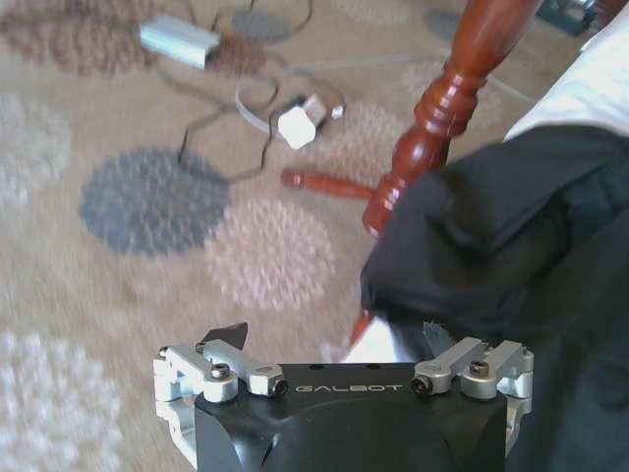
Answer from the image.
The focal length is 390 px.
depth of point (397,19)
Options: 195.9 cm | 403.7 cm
195.9 cm
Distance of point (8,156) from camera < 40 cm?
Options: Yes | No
No
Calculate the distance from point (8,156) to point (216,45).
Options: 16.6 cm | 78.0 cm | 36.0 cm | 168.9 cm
78.0 cm
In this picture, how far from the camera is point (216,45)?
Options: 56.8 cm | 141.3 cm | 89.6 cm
141.3 cm
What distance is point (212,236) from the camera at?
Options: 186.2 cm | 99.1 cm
99.1 cm
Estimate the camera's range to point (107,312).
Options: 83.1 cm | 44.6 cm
83.1 cm
